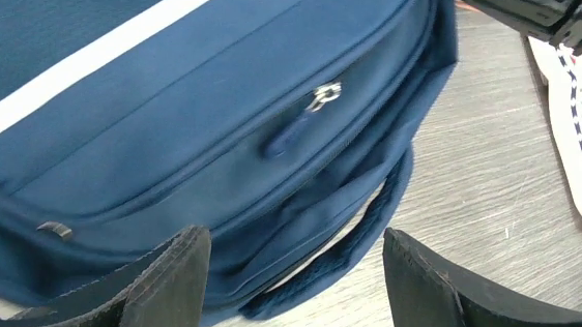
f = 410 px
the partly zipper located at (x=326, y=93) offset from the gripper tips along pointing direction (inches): 2.8
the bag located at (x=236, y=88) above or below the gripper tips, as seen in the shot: above
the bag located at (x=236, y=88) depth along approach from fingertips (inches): 2.2
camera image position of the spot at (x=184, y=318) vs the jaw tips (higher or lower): lower
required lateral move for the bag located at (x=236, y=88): left
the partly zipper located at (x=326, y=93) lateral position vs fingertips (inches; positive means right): 0.5
